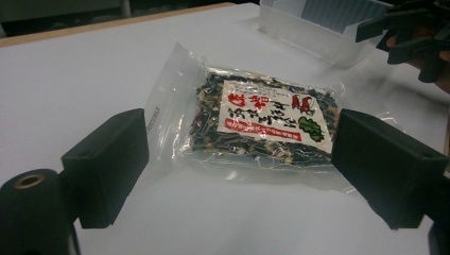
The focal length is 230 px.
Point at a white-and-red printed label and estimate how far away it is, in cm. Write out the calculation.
Pixel: (269, 114)
Edge pixels: (221, 104), (325, 124)
Apparent span = √((325 − 221)² + (124 − 104)²) = 106 px
Actual span ≈ 11.9 cm
Depth = focal length × actual span ÷ apparent span = 230 × 11.9 ÷ 106 = 25.8 cm
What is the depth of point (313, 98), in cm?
29.7
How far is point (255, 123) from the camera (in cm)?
23.5
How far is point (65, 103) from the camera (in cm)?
24.1
